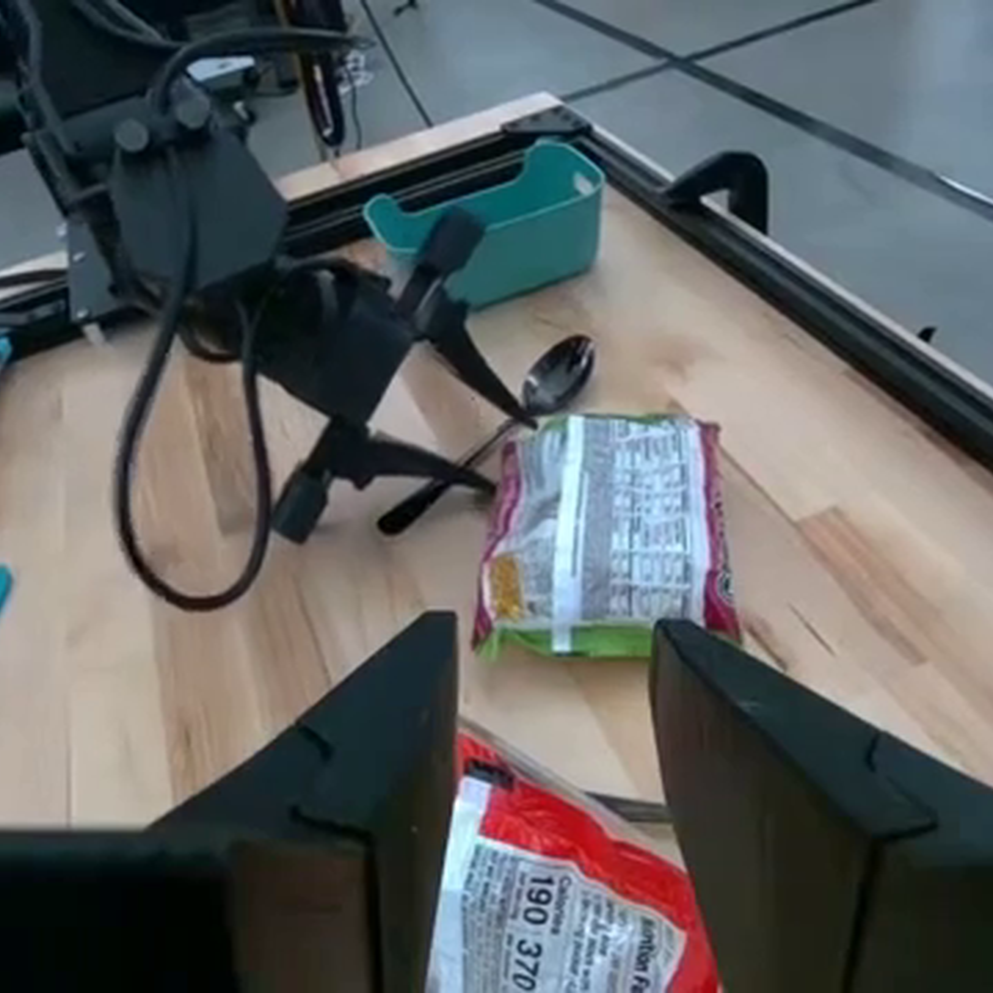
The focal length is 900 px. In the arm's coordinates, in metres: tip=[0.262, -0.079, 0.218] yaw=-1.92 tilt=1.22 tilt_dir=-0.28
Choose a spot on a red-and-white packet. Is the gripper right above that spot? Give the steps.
Red-and-white packet: at (555, 884)
Going straight down, the gripper lands: below the picture
Gap right in the picture ≈ -0.011 m
Gap up in the picture ≈ 0.026 m
Picture right, in the arm's axes = (cos(yaw), sin(yaw)) = (cos(-1.92), sin(-1.92)) = (-0.342, -0.940)
Picture up, in the arm's axes = (-sin(yaw), cos(yaw)) = (0.940, -0.342)
Move = gap right × picture right + gap up × picture up = -0.011 × (-0.342, -0.940) + 0.026 × (0.940, -0.342) = (0.028, 0.001) m
New position = tip + move = (0.262, -0.079) + (0.028, 0.001) = (0.290, -0.078) m
Length of the move = √(0.028² + 0.001²) = 0.028 m
Lined up (within 0.02 m)? 0.028 ≥ 0.02, so no
